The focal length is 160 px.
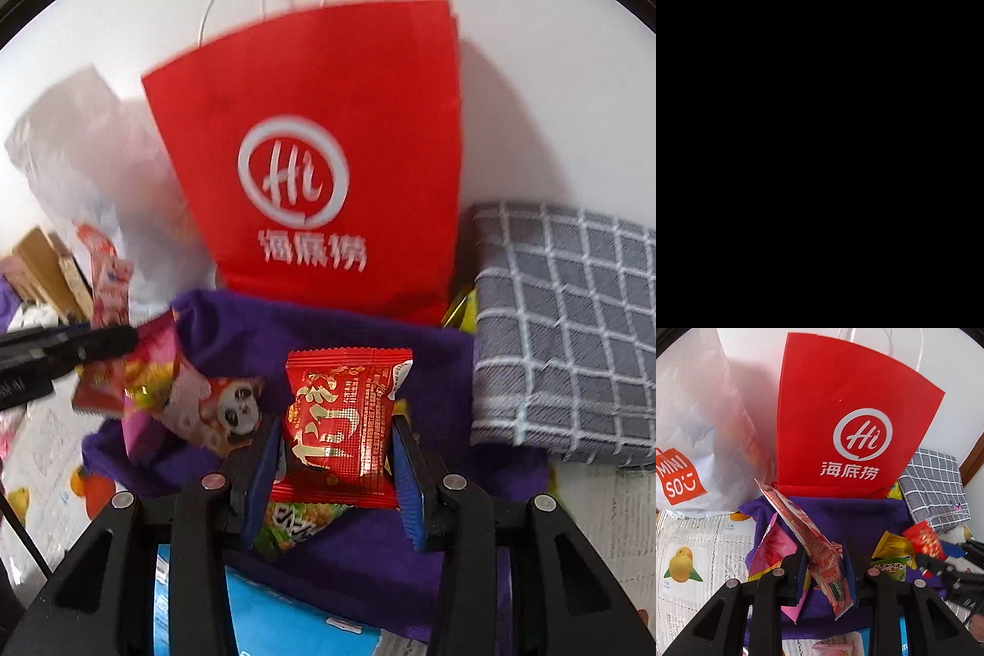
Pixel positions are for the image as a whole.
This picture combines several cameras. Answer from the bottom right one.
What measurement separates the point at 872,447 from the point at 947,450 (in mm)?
402

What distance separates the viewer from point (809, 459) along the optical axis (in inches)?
8.55

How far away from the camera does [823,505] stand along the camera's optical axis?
0.872 feet

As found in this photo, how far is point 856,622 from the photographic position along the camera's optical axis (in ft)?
0.463

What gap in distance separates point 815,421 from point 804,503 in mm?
136

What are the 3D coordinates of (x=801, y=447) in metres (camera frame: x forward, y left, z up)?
(0.199, 0.025, 0.059)

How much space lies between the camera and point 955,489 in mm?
366

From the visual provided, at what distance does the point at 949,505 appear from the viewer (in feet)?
1.018

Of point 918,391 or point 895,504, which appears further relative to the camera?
point 895,504

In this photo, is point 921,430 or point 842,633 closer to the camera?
point 842,633

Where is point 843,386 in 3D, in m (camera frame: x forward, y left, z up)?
(0.140, -0.024, 0.116)

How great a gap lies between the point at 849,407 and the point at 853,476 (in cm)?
11.9

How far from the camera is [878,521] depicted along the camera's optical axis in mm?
288

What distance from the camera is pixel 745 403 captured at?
0.223m

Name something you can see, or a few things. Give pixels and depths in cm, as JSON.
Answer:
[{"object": "purple cloth", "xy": [853, 514], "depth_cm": 28.4}, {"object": "yellow packet", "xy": [896, 546], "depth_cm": 22.0}, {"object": "long red-and-white snack packet", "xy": [814, 542], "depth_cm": 10.8}, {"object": "fruit-printed table cover", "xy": [702, 555], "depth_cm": 18.2}, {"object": "red paper bag", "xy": [848, 429], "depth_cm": 18.4}, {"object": "pink wrapper", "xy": [775, 550], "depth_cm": 16.1}]

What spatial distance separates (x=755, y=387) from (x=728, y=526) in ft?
0.798

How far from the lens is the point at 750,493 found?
234 millimetres

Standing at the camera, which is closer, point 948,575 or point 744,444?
point 948,575
